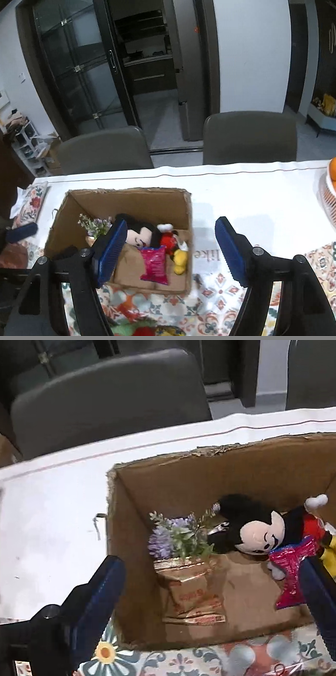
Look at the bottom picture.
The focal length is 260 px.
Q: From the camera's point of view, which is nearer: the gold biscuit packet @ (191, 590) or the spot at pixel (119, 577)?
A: Of the gold biscuit packet @ (191, 590) and the spot at pixel (119, 577), the lower depth value goes to the spot at pixel (119, 577).
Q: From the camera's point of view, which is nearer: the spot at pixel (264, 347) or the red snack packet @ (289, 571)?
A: Of the spot at pixel (264, 347) and the red snack packet @ (289, 571), the lower depth value goes to the red snack packet @ (289, 571).
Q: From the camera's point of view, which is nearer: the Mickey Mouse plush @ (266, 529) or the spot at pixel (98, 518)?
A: Of the Mickey Mouse plush @ (266, 529) and the spot at pixel (98, 518), the lower depth value goes to the Mickey Mouse plush @ (266, 529).
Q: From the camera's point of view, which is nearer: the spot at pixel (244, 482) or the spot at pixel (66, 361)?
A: Of the spot at pixel (244, 482) and the spot at pixel (66, 361), the lower depth value goes to the spot at pixel (244, 482).
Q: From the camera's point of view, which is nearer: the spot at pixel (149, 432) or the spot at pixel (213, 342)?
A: Of the spot at pixel (149, 432) and the spot at pixel (213, 342), the lower depth value goes to the spot at pixel (149, 432).
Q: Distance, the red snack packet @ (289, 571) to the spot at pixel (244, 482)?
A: The distance of the red snack packet @ (289, 571) from the spot at pixel (244, 482) is about 4.3 in.
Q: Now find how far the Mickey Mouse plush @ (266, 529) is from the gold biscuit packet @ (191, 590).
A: The real-world distance between the gold biscuit packet @ (191, 590) and the Mickey Mouse plush @ (266, 529) is approximately 3.9 in.
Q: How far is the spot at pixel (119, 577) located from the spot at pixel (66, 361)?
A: A string stretched from the spot at pixel (119, 577) to the spot at pixel (66, 361) would measure 56.8 in.
